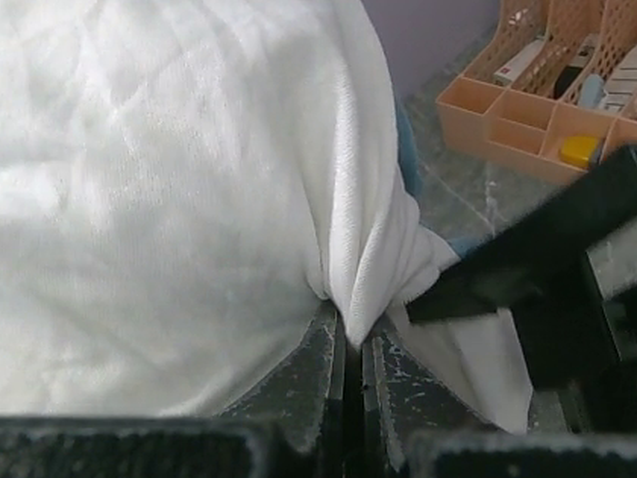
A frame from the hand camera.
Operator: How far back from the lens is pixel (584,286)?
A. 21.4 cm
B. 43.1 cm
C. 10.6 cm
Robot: A
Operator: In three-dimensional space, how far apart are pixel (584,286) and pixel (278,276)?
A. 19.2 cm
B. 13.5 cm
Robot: B
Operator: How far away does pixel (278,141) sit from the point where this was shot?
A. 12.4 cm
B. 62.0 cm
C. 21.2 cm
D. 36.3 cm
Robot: A
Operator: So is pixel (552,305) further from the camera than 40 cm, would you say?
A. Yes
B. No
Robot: B
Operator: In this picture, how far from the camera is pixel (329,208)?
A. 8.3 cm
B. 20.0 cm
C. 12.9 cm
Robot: C
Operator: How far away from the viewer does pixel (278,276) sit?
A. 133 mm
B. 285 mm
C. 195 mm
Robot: A
